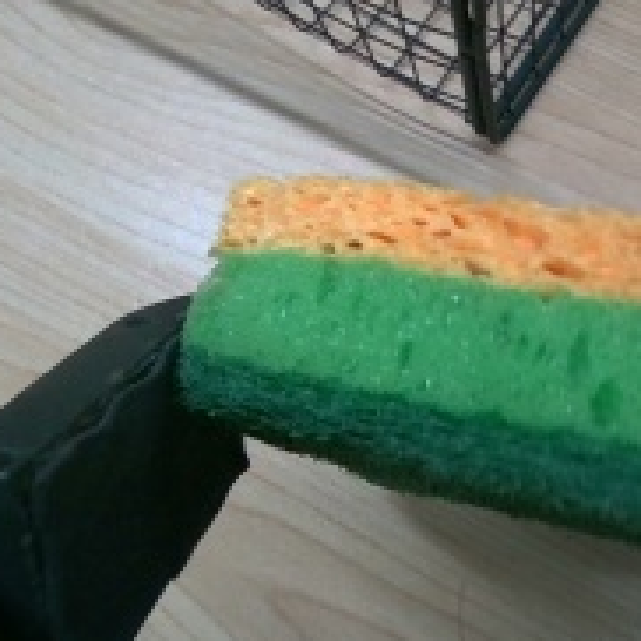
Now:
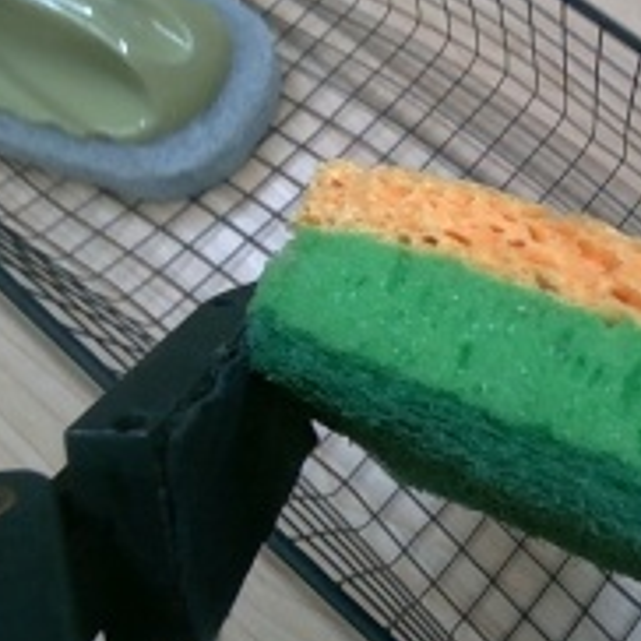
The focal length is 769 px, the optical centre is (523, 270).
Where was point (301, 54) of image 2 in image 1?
out of view
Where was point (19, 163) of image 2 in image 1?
out of view
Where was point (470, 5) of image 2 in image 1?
out of view
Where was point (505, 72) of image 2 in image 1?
out of view
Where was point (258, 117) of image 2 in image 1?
out of view
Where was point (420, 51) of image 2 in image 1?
out of view
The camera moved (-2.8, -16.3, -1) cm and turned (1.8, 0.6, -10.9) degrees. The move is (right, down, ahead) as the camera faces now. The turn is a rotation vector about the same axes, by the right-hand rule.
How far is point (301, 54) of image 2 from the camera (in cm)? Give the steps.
Same point in image 1: out of view, so can't triangulate
Estimated depth: about 28.2 cm
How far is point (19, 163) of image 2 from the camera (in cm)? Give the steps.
Same point in image 1: out of view, so can't triangulate
Estimated depth: about 25.9 cm
